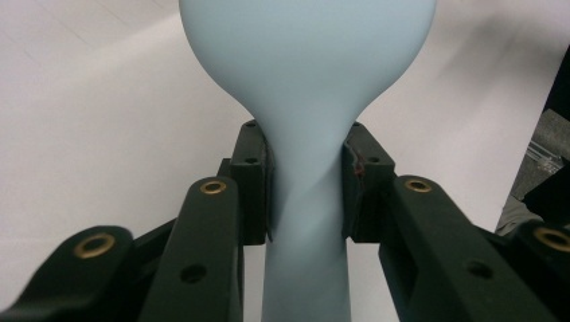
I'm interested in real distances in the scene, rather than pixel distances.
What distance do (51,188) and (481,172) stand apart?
0.259 m

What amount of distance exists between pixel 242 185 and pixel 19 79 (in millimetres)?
182

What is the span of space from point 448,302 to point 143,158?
0.519ft

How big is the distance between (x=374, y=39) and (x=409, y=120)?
153 millimetres

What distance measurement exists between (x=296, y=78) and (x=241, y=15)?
0.066 feet

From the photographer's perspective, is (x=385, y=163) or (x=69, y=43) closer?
(x=385, y=163)

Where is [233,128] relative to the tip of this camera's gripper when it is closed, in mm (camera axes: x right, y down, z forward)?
(-37, -16, 74)

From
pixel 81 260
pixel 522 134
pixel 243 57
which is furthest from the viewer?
pixel 522 134

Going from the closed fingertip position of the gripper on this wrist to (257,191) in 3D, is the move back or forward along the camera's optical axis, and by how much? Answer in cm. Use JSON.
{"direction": "back", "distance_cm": 2.6}

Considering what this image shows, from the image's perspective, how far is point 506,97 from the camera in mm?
240

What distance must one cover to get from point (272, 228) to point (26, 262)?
0.397ft

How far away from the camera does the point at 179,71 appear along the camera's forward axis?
0.642 feet

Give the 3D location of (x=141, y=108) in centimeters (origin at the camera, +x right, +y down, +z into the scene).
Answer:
(-8.8, -3.3, 17.8)

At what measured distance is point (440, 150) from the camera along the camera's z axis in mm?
201

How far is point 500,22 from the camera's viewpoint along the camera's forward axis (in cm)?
29.3

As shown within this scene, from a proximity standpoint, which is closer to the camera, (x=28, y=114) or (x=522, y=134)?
(x=28, y=114)

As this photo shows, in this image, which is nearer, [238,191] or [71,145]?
[238,191]

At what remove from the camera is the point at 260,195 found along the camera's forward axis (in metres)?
0.082

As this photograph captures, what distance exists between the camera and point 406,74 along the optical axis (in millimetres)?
232

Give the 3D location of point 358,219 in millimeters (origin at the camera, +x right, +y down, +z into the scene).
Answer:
(20, 16, 80)

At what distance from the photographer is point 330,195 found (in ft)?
0.301

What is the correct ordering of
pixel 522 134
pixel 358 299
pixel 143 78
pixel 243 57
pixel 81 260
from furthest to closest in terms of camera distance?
pixel 522 134
pixel 143 78
pixel 358 299
pixel 243 57
pixel 81 260

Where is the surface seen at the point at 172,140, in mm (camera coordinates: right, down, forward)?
(-66, -12, 171)

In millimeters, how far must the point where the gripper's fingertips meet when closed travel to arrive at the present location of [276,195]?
22

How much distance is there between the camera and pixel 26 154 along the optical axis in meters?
0.153

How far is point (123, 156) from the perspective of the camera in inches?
6.35

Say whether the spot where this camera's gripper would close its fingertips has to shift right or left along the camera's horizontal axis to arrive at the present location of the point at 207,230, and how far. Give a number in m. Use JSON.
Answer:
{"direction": "left", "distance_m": 0.021}
